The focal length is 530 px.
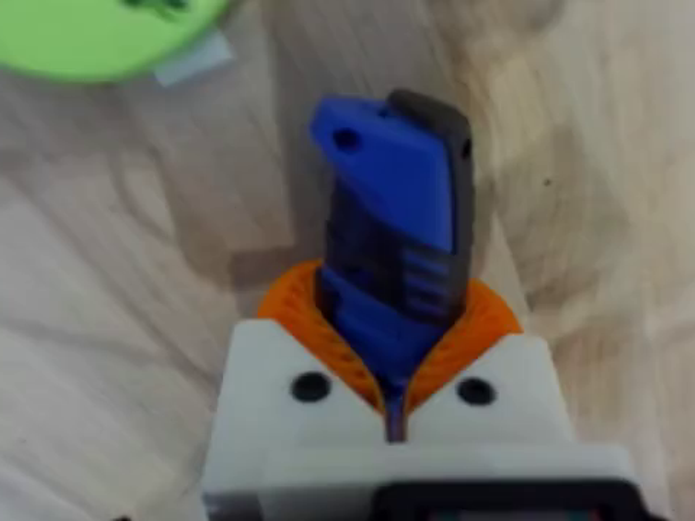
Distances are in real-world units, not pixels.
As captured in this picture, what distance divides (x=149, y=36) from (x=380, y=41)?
0.064 m

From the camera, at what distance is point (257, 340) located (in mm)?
152

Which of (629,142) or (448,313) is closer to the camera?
(448,313)

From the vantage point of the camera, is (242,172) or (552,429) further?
(242,172)

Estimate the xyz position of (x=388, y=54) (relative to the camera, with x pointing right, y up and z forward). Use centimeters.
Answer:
(1.3, 6.3, 16.0)

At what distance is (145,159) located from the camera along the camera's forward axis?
17.0cm

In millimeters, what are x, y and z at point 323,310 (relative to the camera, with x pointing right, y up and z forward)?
(-7, -16, 168)

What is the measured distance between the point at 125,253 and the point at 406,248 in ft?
0.330

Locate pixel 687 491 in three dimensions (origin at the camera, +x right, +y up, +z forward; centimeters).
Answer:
(20.9, -14.3, 31.6)

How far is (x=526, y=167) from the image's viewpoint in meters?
0.184

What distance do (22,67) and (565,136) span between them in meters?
0.162

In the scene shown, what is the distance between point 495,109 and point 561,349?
4.71 inches

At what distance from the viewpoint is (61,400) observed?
8.64 inches

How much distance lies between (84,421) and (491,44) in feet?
0.702

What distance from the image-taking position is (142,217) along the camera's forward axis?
0.180 m

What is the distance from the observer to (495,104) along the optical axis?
0.563ft

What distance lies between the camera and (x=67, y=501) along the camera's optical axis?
0.254 m

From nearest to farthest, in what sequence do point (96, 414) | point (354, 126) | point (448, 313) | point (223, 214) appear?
point (354, 126)
point (448, 313)
point (223, 214)
point (96, 414)

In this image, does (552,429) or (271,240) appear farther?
(271,240)

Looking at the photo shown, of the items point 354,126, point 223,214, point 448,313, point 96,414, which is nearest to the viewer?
point 354,126

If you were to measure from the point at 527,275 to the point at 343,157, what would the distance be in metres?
0.108

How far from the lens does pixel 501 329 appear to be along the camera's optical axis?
0.164 m

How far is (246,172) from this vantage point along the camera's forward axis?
0.576 feet
